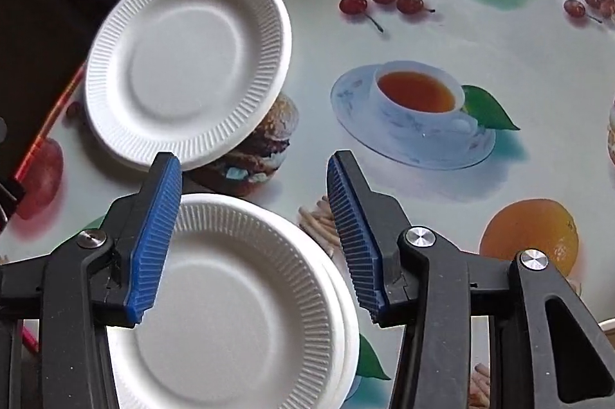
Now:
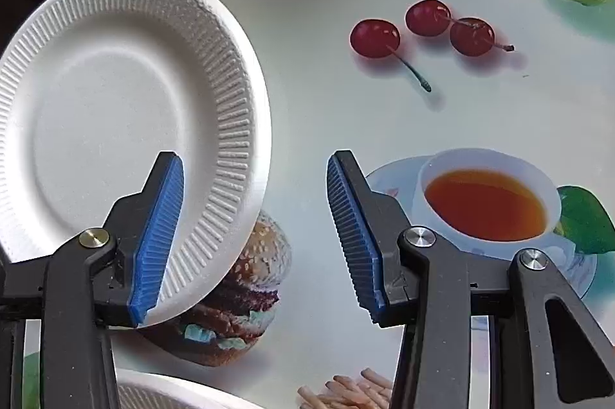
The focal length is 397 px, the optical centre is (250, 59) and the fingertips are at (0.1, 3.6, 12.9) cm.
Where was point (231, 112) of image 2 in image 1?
[271, 40]
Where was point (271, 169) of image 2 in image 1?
[289, 74]
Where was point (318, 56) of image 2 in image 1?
[318, 14]
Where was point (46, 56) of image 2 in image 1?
[145, 13]
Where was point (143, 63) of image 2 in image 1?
[215, 15]
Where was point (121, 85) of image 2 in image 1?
[199, 27]
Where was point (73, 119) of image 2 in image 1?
[163, 49]
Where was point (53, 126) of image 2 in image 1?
[148, 54]
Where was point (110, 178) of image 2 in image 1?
[187, 84]
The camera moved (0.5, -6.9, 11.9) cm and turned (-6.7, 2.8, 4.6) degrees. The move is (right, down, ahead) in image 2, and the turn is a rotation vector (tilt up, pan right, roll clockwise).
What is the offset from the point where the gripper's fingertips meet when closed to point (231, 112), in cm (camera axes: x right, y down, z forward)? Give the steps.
Same point in image 1: (271, 40)
Lens distortion: small
With the camera's turn undone = (271, 40) rotated by (6.7, -2.8, -4.6) degrees = (248, -8)
Parallax in y = -8 - 112 = -120 px
Pixels from centre = -8 - 59 = -67 px
Depth = (focal length * move down - pixels from centre * move ahead) / parallax = (397 * (-6.9) - (-67) * 11.9) / (-120) = (-2739.3 - (-797.3)) / (-120) = -1942 / (-120) = 16.2 cm
Right of the camera = (x - centre x) * depth / focal length = (231 - 250) * 16.2 / 397 = -0.8 cm
Down from the camera = (y - centre y) * depth / focal length = (112 - 59) * 16.2 / 397 = 2.2 cm
From the fingertips = (right, down, depth) - fingertips = (-0.8, 2.2, 16.2) - (0.1, 3.6, 12.9) = (-0.9, -1.4, 3.3) cm
Is that point where the fingertips would close? no
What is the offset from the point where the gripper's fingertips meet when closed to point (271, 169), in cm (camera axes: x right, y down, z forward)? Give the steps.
Same point in image 1: (289, 74)
Lens distortion: small
With the camera's turn undone = (289, 74) rotated by (6.7, -2.8, -4.6) degrees = (269, 25)
Parallax in y = 25 - 169 = -144 px
Pixels from centre = 25 - 59 = -34 px
Depth = (focal length * move down - pixels from centre * move ahead) / parallax = (397 * (-6.9) - (-34) * 11.9) / (-144) = (-2739.3 - (-404.6)) / (-144) = -2334.7 / (-144) = 16.2 cm
Right of the camera: about 0.9 cm
Down from the camera: about 4.7 cm
From the fingertips = (right, down, depth) - fingertips = (0.9, 4.7, 16.2) - (0.1, 3.6, 12.9) = (0.8, 1.1, 3.3) cm
Is that point where the fingertips would close? no
